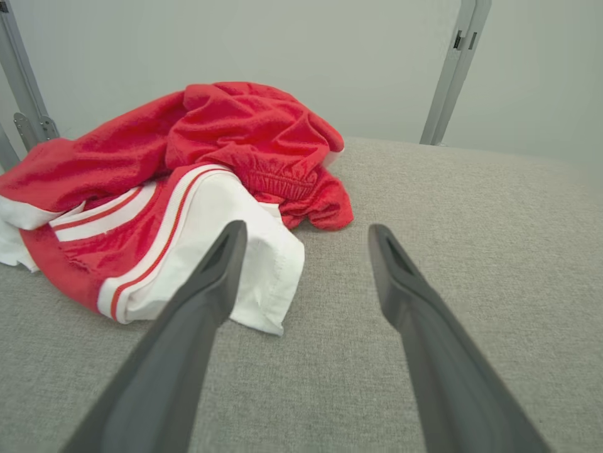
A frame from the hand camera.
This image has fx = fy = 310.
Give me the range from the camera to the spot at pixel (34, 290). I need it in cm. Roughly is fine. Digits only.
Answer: 20
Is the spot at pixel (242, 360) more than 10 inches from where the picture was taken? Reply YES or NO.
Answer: NO
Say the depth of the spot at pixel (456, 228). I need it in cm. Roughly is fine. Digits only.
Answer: 27
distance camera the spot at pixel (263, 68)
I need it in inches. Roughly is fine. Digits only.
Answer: 25
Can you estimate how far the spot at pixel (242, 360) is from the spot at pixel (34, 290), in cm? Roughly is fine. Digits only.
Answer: 15
